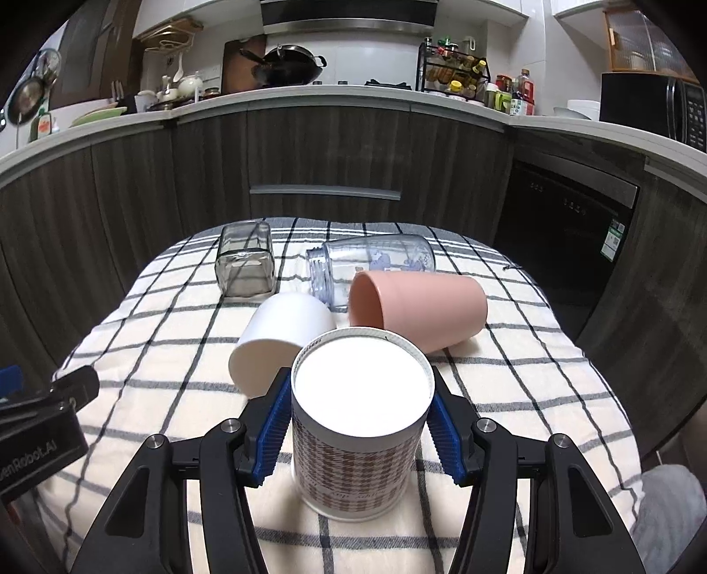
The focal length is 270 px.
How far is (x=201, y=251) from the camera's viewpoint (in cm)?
35.7

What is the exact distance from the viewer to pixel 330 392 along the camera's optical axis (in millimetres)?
86

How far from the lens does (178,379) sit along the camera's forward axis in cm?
17.9

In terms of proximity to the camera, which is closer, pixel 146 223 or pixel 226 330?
pixel 226 330

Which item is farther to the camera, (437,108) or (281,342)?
(437,108)

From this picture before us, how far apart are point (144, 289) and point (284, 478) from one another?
0.296 metres

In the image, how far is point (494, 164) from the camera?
2.705 feet

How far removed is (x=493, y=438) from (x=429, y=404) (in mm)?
25

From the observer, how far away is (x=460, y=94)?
36.11 inches

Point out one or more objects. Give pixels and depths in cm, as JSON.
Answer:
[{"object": "houndstooth cup", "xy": [359, 424], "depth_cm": 7.6}]

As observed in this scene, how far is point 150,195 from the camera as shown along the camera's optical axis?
77.1 cm

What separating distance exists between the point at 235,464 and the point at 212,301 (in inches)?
9.53

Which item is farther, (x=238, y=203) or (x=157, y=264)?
(x=238, y=203)

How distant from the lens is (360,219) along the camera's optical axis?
1.005 metres

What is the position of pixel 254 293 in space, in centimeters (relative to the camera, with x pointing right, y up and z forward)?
(-10.9, 1.2, 27.6)

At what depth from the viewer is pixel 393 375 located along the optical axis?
0.095m

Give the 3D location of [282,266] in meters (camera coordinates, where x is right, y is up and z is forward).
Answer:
(-0.095, 0.048, 0.335)

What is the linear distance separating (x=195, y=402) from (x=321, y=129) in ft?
3.077
